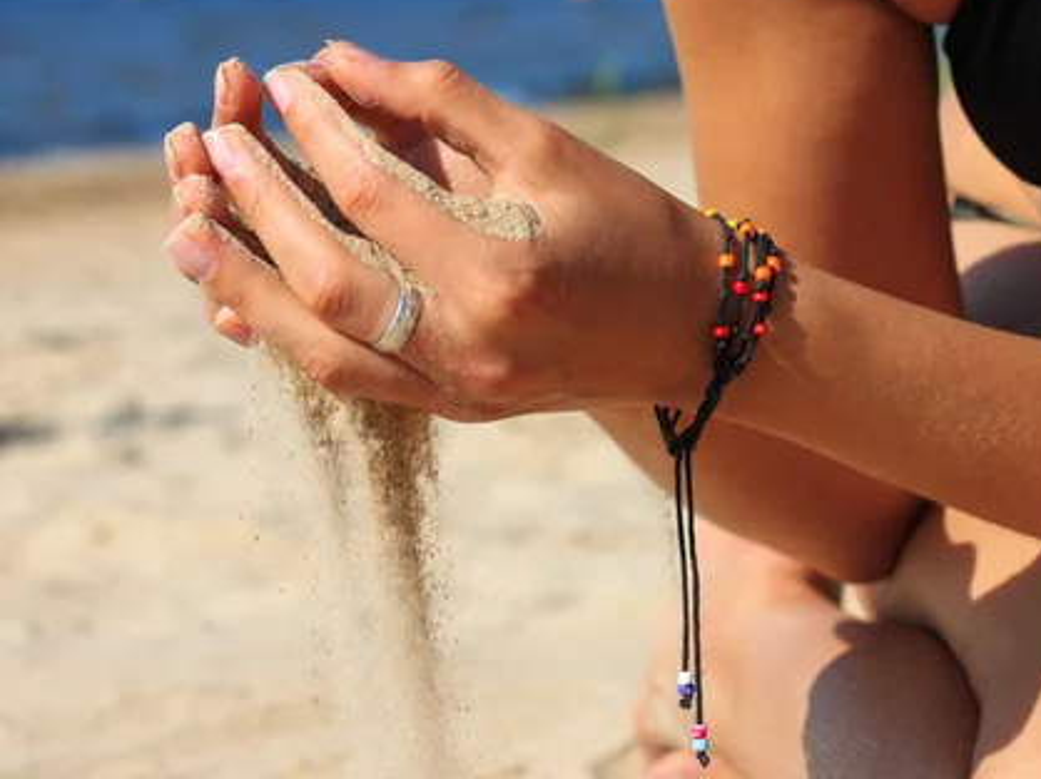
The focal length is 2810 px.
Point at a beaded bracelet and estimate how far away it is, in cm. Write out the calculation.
Pixel: (725, 364)
Opposite edges: (696, 757), (745, 220)
Size in pixels = √((745 − 696)² + (757 − 220)²) = 539 px
Real size ≈ 15.5 cm
Distance = focal length × real size ÷ size in pixels = 2810 × 15.5 ÷ 539 = 80.8 cm
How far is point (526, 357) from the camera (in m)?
0.754
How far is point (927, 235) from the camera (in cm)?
103.6
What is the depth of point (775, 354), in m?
0.816
